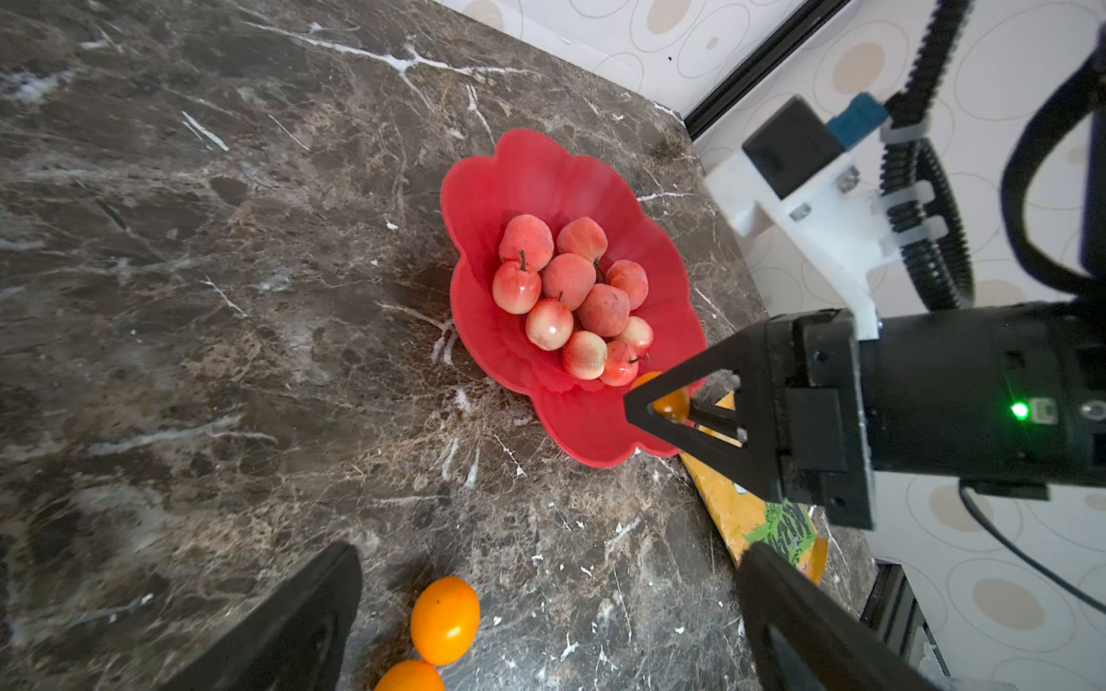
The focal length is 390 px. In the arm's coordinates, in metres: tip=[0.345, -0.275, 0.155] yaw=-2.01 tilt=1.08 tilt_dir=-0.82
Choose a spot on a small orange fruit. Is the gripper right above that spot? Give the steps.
Small orange fruit: pixel (447, 606)
Where the gripper would land: (388, 564)
Offset right in the picture ≈ 0.022 m
Offset up in the picture ≈ -0.017 m
Picture right, in the arm's axes = (cos(yaw), sin(yaw)) = (cos(-2.01), sin(-2.01)) = (-0.425, -0.905)
Picture up, in the arm's axes = (-sin(yaw), cos(yaw)) = (0.905, -0.425)
Move = offset right * picture right + offset up * picture up = 0.022 * (-0.425, -0.905) + (-0.017) * (0.905, -0.425) = (-0.025, -0.013) m
Target = tip + move = (0.345, -0.275) + (-0.025, -0.013) = (0.320, -0.288) m
Length of the move = sqrt((-0.025)^2 + (-0.013)^2) = 0.028 m
Lined up (within 0.02 m)? 0.028 >= 0.02, so no
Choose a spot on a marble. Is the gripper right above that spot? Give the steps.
Marble: pixel (251, 404)
Where the gripper would land: (388, 564)
Offset right in the picture ≈ -0.078 m
Offset up in the picture ≈ 0.064 m
Picture right, in the arm's axes = (cos(yaw), sin(yaw)) = (cos(-2.01), sin(-2.01)) = (-0.425, -0.905)
Picture up, in the arm's axes = (-sin(yaw), cos(yaw)) = (0.905, -0.425)
Move = offset right * picture right + offset up * picture up = -0.078 * (-0.425, -0.905) + 0.064 * (0.905, -0.425) = (0.091, 0.043) m
Target = tip + move = (0.345, -0.275) + (0.091, 0.043) = (0.436, -0.232) m
Length of the move = sqrt(0.091^2 + 0.043^2) = 0.101 m
Lined up (within 0.02 m)? 0.101 >= 0.02, so no
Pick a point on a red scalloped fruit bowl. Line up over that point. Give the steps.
Red scalloped fruit bowl: pixel (539, 181)
Where the gripper would land: (388, 564)
Offset right in the picture ≈ 0.062 m
Offset up in the picture ≈ 0.265 m
Picture right, in the arm's axes = (cos(yaw), sin(yaw)) = (cos(-2.01), sin(-2.01)) = (-0.425, -0.905)
Picture up, in the arm's axes = (-sin(yaw), cos(yaw)) = (0.905, -0.425)
Move = offset right * picture right + offset up * picture up = 0.062 * (-0.425, -0.905) + 0.265 * (0.905, -0.425) = (0.213, -0.169) m
Target = tip + move = (0.345, -0.275) + (0.213, -0.169) = (0.558, -0.444) m
Length of the move = sqrt(0.213^2 + (-0.169)^2) = 0.272 m
Lined up to begin with (within 0.02 m)? 0.272 >= 0.02, so no
